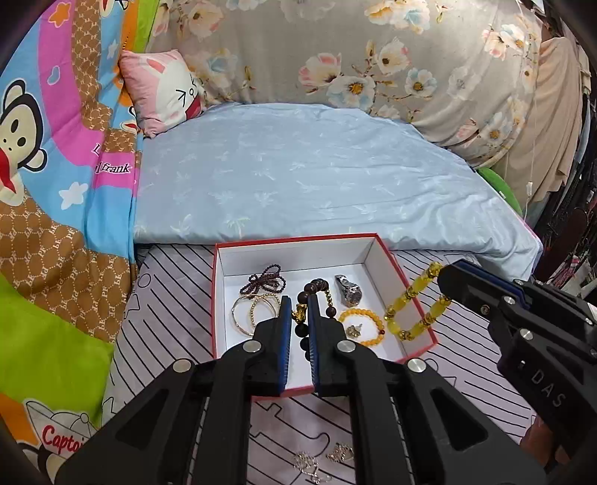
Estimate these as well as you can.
Operator: How far is point (196, 300) from me, looking through this camera? Answer in centimetres.
Robot: 28.0
Operator: Can you tell how far point (181, 306) is from the camera? Answer in centimetres.
Robot: 26.9
Operator: Report the depth value at point (402, 284). Answer in centimetres.
Robot: 27.0
Operator: Work out how far point (181, 306) is from point (196, 300). Answer in centimetres.
Robot: 2.3
Operator: Give me the direct distance from point (387, 204) to point (136, 99). Answer in centimetres.
Robot: 81.4
